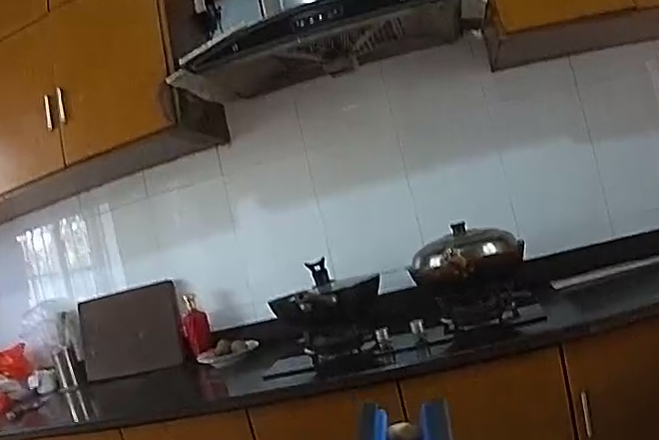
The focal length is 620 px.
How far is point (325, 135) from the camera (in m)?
1.901
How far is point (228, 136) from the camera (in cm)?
192.4
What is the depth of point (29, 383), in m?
1.962
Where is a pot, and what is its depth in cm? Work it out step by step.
Location: (468, 257)
Endpoints: (413, 257), (523, 257)
Size in pixels = 523 - 413 = 110 px
Actual size ≈ 28.1 cm
Depth = focal length × actual size / size in pixels = 620 × 28.1 / 110 = 158.4 cm
